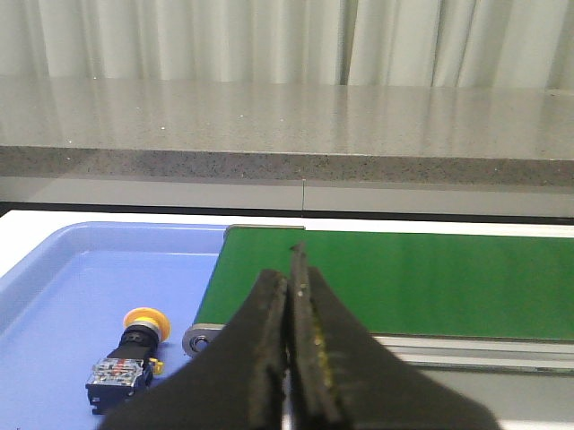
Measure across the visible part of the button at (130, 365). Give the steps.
Physical span ≈ 3.7 cm
Opposite edges: (111, 353), (152, 378)
Span in the image = √((152 − 111)² + (378 − 353)²) = 48 px
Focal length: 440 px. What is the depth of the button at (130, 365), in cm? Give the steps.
Distance = focal length × physical span / span in the image = 440 × 3.7 / 48 = 33.9 cm
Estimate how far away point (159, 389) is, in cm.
6.1
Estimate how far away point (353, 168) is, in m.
0.59
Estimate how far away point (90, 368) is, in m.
0.35
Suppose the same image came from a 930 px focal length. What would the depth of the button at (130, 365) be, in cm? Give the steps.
Distance = focal length × physical span / span in the image = 930 × 3.7 / 48 = 71.7 cm
